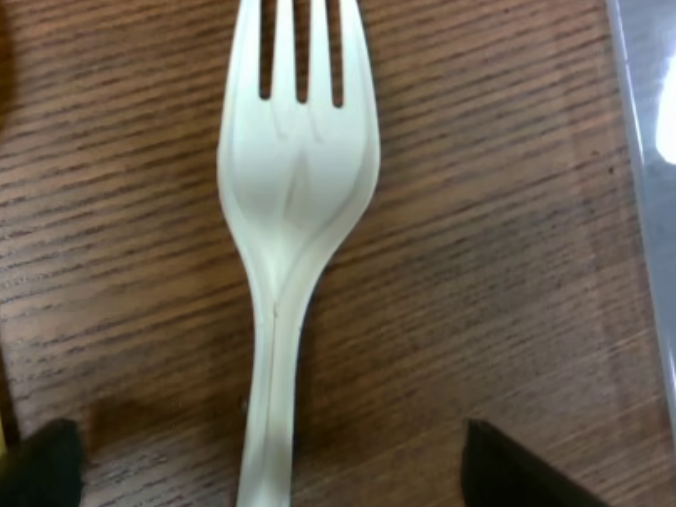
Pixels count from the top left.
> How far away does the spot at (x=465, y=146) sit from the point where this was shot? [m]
Approximately 0.115 meters.
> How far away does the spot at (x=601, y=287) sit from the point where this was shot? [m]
Approximately 0.124 meters.
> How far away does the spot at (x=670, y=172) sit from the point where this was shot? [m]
Approximately 0.126 meters.
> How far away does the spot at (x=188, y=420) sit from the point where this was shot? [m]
Approximately 0.104 meters.
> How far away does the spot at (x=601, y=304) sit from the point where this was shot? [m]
Approximately 0.124 meters.
